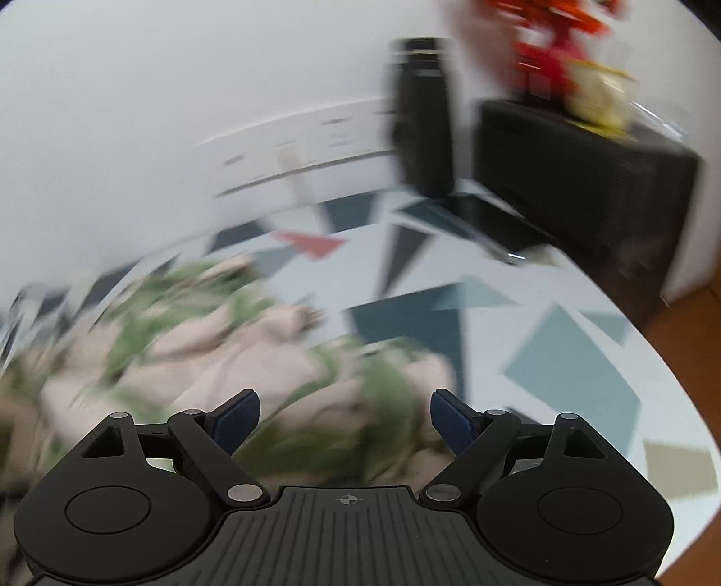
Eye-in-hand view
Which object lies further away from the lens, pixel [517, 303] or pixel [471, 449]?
Measured from the camera, the farther of pixel [517, 303] and pixel [471, 449] is pixel [517, 303].
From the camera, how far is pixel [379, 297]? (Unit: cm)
In camera coordinates, pixel [379, 297] has a depth of 33.5 cm.
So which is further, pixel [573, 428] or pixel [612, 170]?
Seen from the camera, of pixel [573, 428] and pixel [612, 170] the further one is pixel [612, 170].
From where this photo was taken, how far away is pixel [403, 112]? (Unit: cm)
Pixel [403, 112] has a depth from the camera of 42.7 cm.
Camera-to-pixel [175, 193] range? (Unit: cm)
The distance from the camera to pixel [175, 193] is 48.6 cm.
